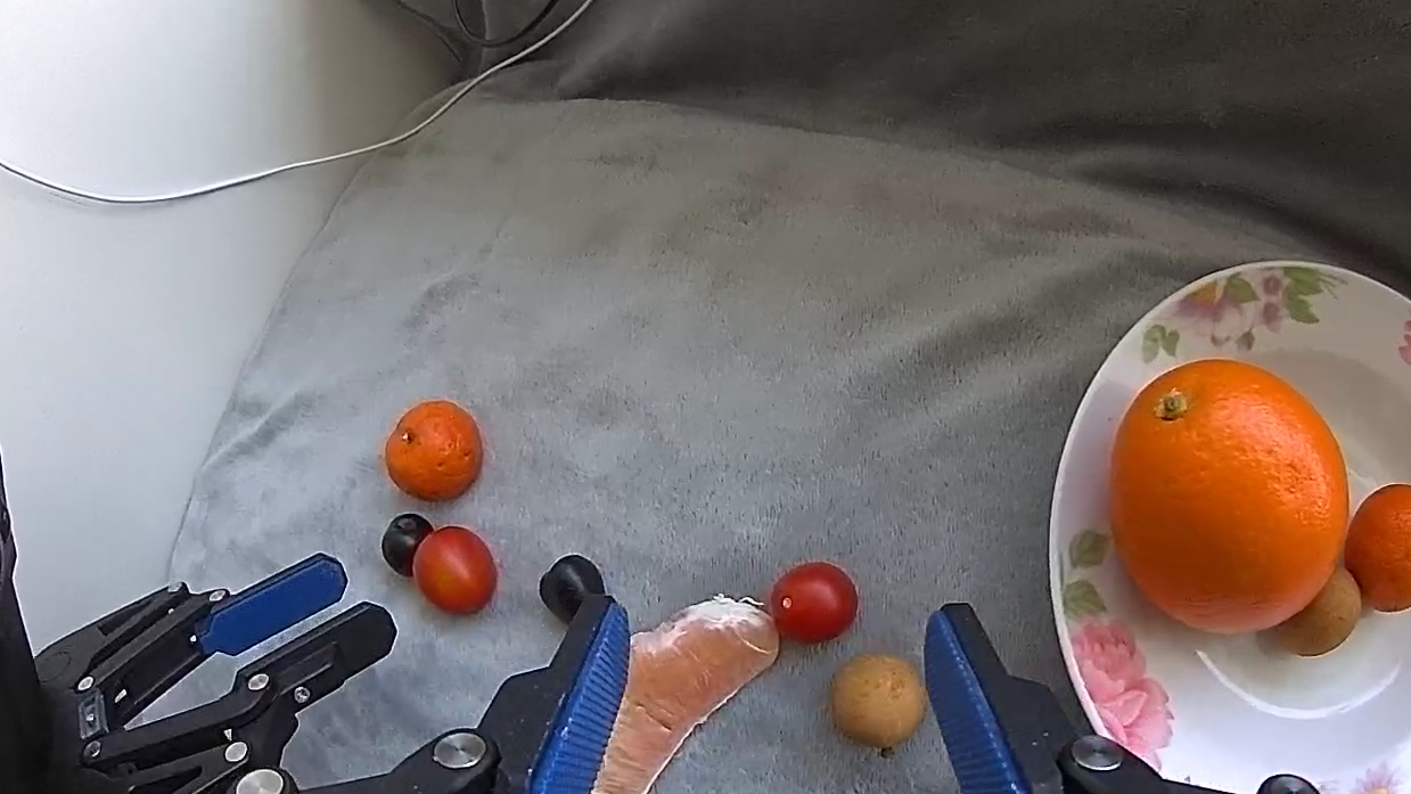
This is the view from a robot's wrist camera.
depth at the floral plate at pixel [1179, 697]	0.159 m
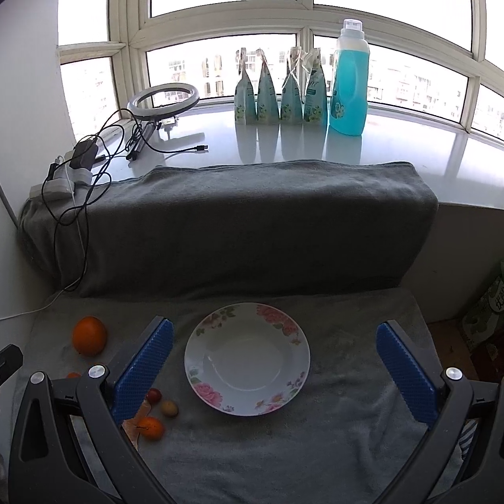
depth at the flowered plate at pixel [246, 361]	0.334 m
